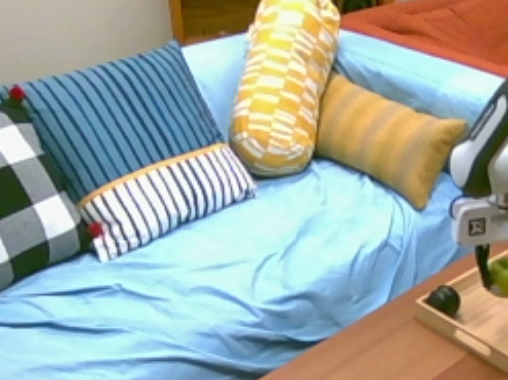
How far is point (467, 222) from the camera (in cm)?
138.6
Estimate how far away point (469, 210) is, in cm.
137.6
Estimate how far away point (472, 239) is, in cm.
140.3
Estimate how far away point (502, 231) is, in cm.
140.9
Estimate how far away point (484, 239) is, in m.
1.409
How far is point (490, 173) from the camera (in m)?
1.204
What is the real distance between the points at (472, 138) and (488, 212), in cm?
21.2
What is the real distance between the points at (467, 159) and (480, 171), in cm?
3.0
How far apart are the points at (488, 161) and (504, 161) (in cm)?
4.9
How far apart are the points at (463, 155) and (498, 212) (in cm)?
19.7
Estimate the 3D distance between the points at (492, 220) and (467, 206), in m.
0.054
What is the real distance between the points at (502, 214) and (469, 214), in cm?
6.0
